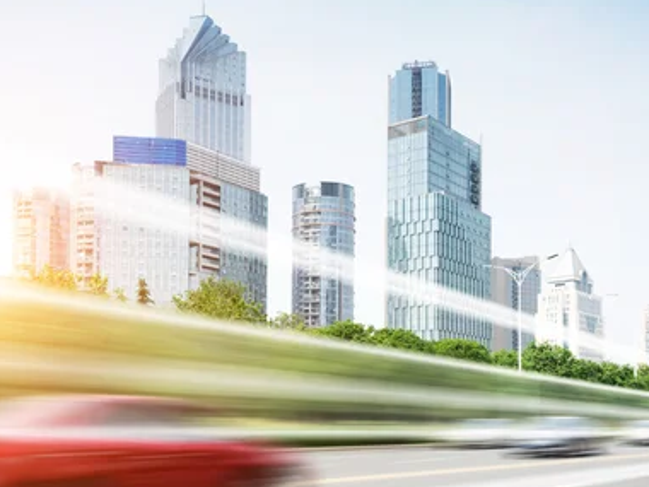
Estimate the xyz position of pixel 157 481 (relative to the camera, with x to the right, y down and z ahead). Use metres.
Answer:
(-1.55, 2.21, 10.00)

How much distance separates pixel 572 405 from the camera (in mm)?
52920

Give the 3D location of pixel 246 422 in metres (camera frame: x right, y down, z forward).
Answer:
(-2.29, 5.29, 31.61)

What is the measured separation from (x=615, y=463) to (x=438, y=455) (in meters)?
4.09

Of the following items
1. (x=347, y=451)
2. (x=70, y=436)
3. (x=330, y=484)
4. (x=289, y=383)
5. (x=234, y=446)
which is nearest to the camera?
(x=70, y=436)

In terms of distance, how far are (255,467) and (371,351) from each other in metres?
26.3

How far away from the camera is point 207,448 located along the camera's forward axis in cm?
1059

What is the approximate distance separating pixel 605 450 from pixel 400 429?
9.58 metres

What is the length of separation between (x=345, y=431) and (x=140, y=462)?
2506cm

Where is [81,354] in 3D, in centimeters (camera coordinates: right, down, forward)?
(-608, 278, 2679)

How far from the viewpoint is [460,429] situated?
41.3 meters

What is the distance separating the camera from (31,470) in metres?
8.65

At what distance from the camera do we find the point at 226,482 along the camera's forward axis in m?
10.8

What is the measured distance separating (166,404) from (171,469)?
0.61 m

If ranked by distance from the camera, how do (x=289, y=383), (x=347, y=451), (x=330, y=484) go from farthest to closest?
1. (x=289, y=383)
2. (x=347, y=451)
3. (x=330, y=484)

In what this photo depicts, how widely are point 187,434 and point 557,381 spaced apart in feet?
149

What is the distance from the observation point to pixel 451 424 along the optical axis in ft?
137

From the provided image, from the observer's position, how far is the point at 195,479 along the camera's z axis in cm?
1042

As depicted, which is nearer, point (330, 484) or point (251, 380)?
point (330, 484)

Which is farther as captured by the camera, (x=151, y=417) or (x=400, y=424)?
(x=400, y=424)

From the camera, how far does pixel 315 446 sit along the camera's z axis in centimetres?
3180

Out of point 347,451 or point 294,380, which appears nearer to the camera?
point 347,451

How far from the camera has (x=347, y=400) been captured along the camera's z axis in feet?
115
